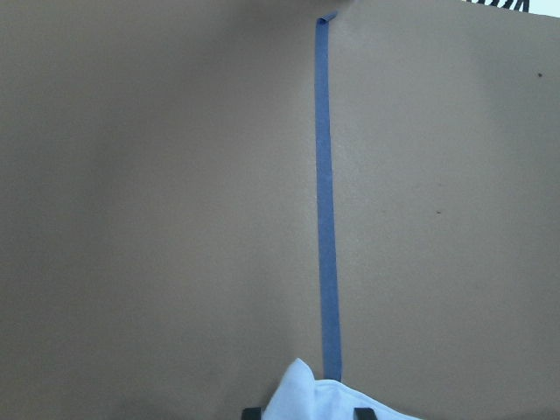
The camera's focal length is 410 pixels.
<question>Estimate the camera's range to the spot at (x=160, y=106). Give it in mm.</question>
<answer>About 261 millimeters.</answer>
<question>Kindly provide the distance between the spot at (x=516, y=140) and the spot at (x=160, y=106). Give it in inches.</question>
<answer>~10.0 inches</answer>
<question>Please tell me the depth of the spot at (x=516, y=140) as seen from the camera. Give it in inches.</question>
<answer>Its depth is about 11.7 inches.</answer>
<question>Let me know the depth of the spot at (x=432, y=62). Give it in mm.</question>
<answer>Its depth is about 320 millimeters.</answer>
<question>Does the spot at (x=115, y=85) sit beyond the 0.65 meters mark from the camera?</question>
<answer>no</answer>
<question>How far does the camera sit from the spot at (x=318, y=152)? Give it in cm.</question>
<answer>Somewhere near 26.5 centimeters.</answer>
